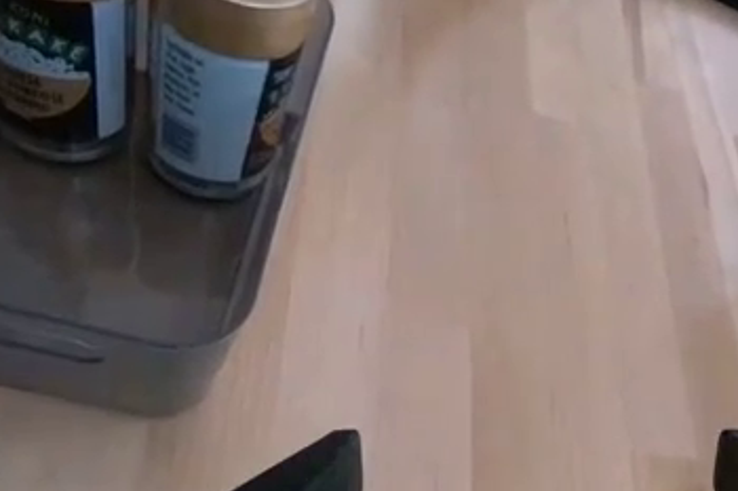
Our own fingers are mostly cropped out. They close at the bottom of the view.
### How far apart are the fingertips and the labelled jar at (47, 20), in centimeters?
24.6

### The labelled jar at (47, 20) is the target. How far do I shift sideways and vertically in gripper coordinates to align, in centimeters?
16.1 left; 8.0 up

